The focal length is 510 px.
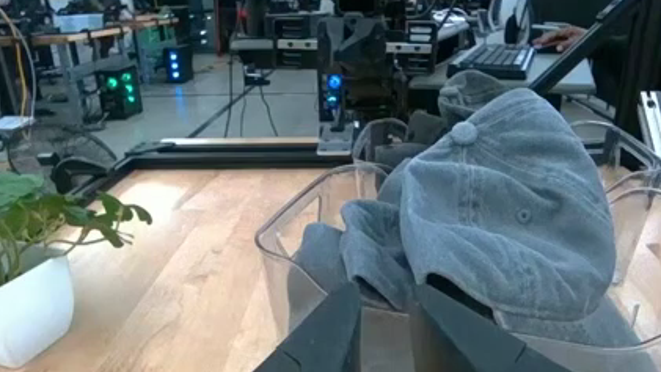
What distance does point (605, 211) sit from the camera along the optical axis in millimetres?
296

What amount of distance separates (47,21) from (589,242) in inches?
193.13

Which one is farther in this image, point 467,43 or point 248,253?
point 467,43

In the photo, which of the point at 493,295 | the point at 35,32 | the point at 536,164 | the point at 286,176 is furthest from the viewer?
the point at 35,32

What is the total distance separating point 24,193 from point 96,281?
161 millimetres

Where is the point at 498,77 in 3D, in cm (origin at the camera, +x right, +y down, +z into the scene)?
(34.0, -21.8, 103.8)

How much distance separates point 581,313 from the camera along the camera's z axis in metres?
0.25

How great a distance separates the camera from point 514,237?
0.28m

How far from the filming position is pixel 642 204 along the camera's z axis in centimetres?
46.5

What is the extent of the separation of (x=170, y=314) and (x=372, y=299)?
0.745 feet

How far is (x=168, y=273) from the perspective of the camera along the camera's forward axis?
1.579 ft

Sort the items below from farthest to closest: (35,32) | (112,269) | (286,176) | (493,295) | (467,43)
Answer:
1. (35,32)
2. (467,43)
3. (286,176)
4. (112,269)
5. (493,295)

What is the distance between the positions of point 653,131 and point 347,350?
28.76 inches

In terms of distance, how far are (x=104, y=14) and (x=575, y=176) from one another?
5.15 meters

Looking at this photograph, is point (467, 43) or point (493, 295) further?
point (467, 43)

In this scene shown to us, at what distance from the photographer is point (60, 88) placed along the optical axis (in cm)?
452.9

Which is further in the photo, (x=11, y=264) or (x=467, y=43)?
(x=467, y=43)

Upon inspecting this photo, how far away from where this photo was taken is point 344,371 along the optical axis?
6.9 cm

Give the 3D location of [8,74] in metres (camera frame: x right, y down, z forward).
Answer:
(-2.609, -0.900, 4.138)

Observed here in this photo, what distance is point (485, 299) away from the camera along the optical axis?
24.1cm

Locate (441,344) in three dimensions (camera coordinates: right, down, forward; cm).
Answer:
(1.8, 2.6, 8.0)

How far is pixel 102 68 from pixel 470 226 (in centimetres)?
508.1

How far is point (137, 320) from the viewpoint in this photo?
41.0 centimetres
